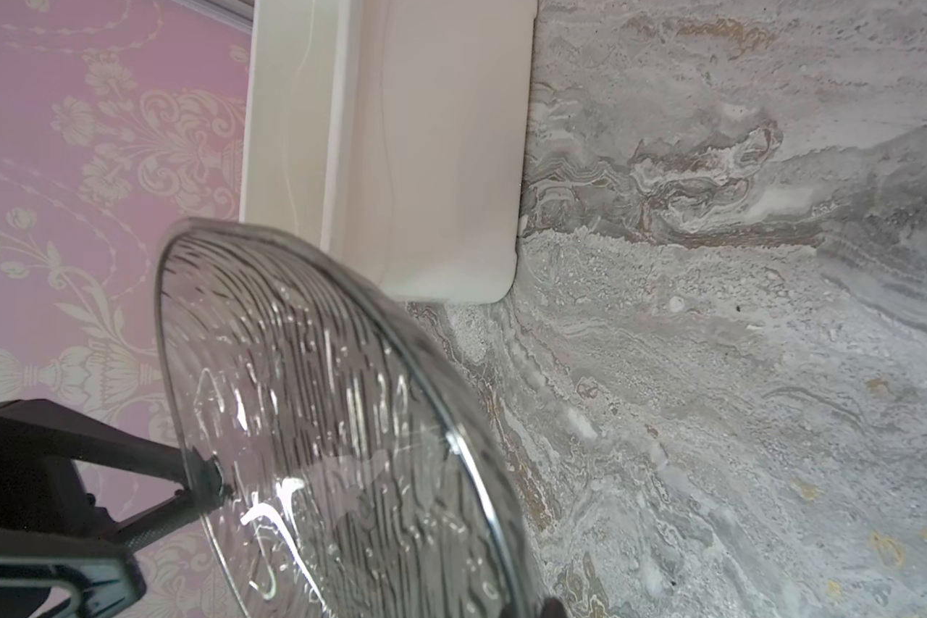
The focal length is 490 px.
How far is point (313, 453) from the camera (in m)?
0.14
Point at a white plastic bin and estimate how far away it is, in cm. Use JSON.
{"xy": [390, 12], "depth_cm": 32.8}
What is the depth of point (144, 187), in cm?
61.8
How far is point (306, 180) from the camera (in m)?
0.50
